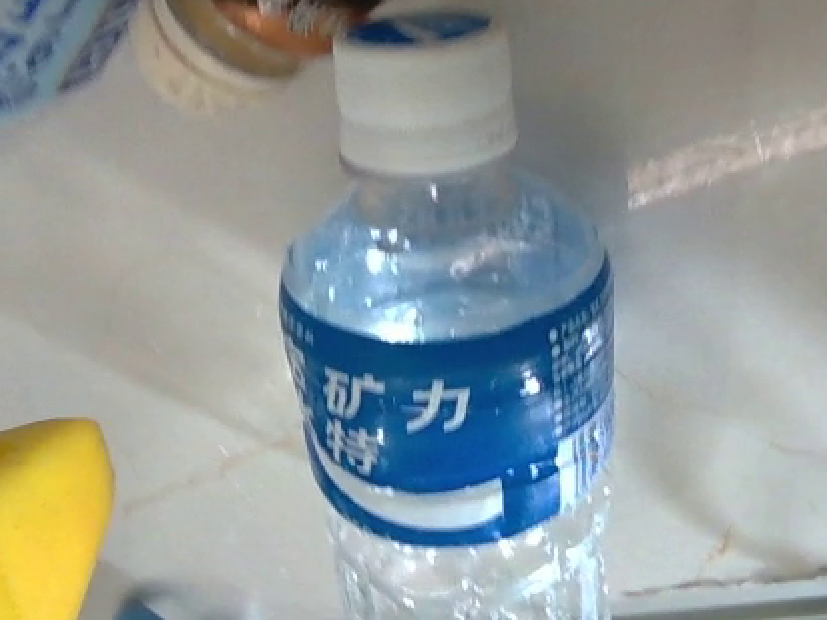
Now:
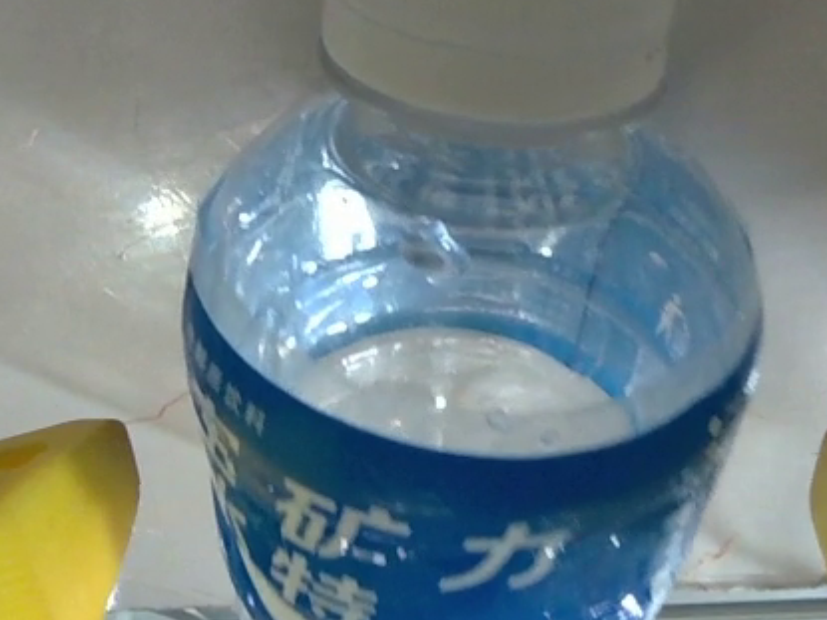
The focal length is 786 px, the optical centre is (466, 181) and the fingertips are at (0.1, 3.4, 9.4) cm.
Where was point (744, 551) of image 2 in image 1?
[742, 543]
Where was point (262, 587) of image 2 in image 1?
[324, 460]
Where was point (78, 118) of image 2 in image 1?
[226, 221]
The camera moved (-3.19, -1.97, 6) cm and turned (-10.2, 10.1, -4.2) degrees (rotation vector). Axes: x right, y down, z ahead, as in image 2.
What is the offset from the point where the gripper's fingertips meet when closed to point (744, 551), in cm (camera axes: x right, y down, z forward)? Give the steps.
Same point in image 1: (742, 543)
Lens distortion: small
Without the rotation = (742, 543) rotated by (10.2, -10.1, 4.2) degrees = (563, 386)
Disparity in x = 563 - 744 = -181 px
Pixels from centre = 563 - 466 = 97 px
Depth = (focal length × move right - pixels from centre × move ahead) / disparity = (786 × (-3.19) - 97 × 6) / (-181) = (-2507.34 - 582) / (-181) = -3089.34 / (-181) = 17.1 cm
Right of the camera = (x - centre x) × depth / focal length = (744 - 466) × 17.1 / 786 = 6.0 cm
Down from the camera = (y - centre y) × depth / focal length = (551 - 181) × 17.1 / 786 = 8.0 cm
From the fingertips = (right, down, depth) - fingertips = (6.0, 8.0, 17.1) - (0.1, 3.4, 9.4) = (5.9, 4.6, 7.7) cm
Between the fingers? no
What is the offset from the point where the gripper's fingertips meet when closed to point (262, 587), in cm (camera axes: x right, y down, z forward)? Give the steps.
Same point in image 1: (324, 460)
Lens distortion: small
Without the rotation = (324, 460) rotated by (10.2, -10.1, 4.2) degrees = (169, 304)
Disparity in y = 304 - 587 = -283 px
Pixels from centre = 304 - 181 = 123 px
Depth = (focal length × move down - pixels from centre × move ahead) / disparity = (786 × (-1.97) - 123 × 6) / (-283) = (-1548.42 - 738) / (-283) = -2286.42 / (-283) = 8.1 cm
Right of the camera = (x - centre x) × depth / focal length = (262 - 466) × 8.1 / 786 = -2.1 cm
Down from the camera = (y - centre y) × depth / focal length = (587 - 181) × 8.1 / 786 = 4.2 cm
From the fingertips = (right, down, depth) - fingertips = (-2.1, 4.2, 8.1) - (0.1, 3.4, 9.4) = (-2.2, 0.8, -1.3) cm
Between the fingers? maybe
